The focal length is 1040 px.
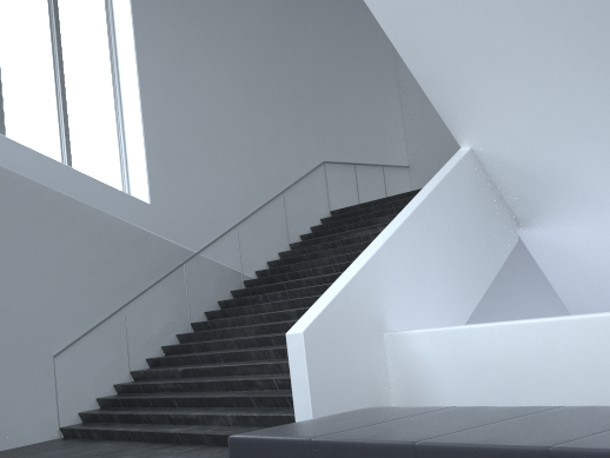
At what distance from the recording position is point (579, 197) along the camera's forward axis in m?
15.7

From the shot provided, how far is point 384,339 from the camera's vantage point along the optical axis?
42.4 feet

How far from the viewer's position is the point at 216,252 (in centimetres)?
2005

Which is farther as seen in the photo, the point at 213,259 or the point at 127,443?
the point at 213,259

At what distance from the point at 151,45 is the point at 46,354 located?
20.0ft

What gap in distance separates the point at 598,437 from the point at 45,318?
12.5 m

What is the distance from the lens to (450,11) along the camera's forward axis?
13256 millimetres

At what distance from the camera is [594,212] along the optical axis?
1585 centimetres

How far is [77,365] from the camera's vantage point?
1727 cm

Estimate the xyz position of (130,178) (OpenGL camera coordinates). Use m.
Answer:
(-3.17, 0.93, -19.25)

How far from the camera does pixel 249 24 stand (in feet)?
71.2

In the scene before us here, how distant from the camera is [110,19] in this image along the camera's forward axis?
63.9 ft

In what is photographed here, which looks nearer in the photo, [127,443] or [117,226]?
[127,443]

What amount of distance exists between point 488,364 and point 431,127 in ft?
46.0

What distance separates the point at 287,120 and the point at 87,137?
16.2ft

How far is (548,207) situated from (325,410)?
6734mm

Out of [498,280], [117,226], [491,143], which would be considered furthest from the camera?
[498,280]

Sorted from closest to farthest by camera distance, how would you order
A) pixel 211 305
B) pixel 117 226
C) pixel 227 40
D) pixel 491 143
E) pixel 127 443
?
1. pixel 127 443
2. pixel 491 143
3. pixel 117 226
4. pixel 211 305
5. pixel 227 40

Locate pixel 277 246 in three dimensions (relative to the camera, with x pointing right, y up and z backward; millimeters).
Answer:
(-554, -352, -21428)

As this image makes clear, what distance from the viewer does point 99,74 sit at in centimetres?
1924

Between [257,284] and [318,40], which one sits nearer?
[257,284]

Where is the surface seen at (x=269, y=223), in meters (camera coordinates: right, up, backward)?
(-0.72, 0.13, -21.33)

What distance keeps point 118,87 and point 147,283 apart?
3.69m
